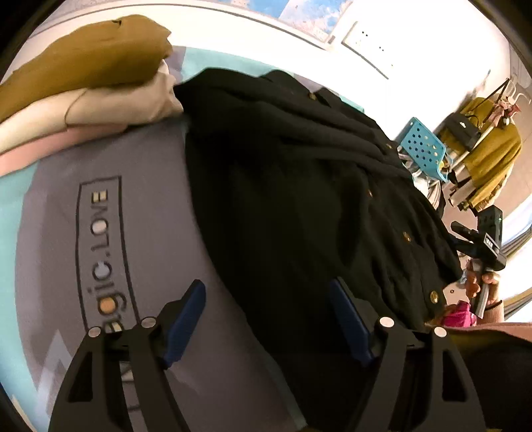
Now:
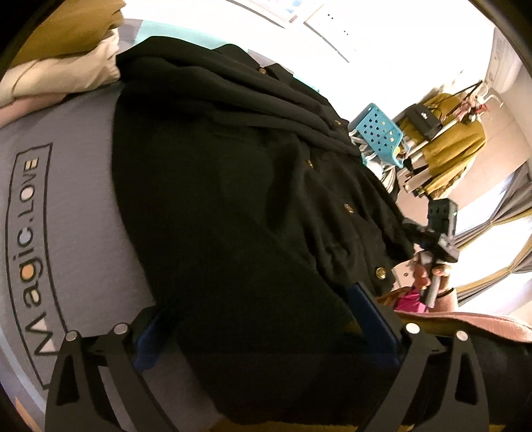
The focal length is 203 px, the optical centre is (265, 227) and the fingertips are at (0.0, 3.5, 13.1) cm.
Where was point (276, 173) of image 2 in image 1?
[343, 207]
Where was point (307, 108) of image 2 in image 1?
[362, 135]
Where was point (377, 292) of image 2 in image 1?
[430, 314]
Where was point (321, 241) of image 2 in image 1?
[385, 273]
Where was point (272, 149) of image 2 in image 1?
[337, 182]
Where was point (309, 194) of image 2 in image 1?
[373, 226]
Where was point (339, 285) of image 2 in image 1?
[400, 311]
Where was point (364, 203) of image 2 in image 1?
[419, 228]
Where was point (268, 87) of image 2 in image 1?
[325, 117]
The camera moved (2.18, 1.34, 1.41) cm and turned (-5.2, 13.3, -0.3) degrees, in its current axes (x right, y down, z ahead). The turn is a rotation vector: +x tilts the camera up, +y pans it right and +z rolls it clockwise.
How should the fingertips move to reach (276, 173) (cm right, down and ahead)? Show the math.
Match in image 1: (343, 207)
Lens distortion: too large to triangulate
Depth ≈ 17.9 cm
Right of the camera = (x − centre x) × depth ÷ focal length = (276 − 265) × 17.9 ÷ 203 = 1.0 cm
Down from the camera = (y − centre y) × depth ÷ focal length = (173 − 227) × 17.9 ÷ 203 = -4.8 cm
Offset = (right, down, depth) − fingertips = (1.0, -4.8, 17.9) − (0.0, 3.5, 13.1) = (1.0, -8.3, 4.8) cm
Between the fingers? no
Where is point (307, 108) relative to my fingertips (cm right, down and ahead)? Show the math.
Match in image 1: (362, 135)
Lens distortion: too large to triangulate
Depth ≈ 25.1 cm
Right of the camera ≈ 6.1 cm
Down from the camera ≈ -17.1 cm
Offset = (right, down, depth) − fingertips = (6.1, -17.1, 25.1) − (0.0, 3.5, 13.1) = (6.1, -20.6, 12.0) cm
Between the fingers? no
